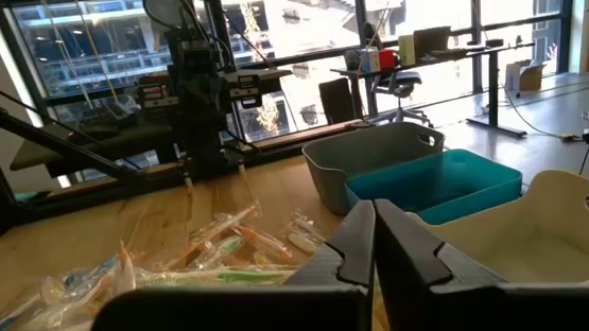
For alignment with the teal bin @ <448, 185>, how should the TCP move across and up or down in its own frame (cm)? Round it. 14 centimeters to the right, 16 centimeters down
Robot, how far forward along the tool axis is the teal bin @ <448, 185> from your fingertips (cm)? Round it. 35 centimeters
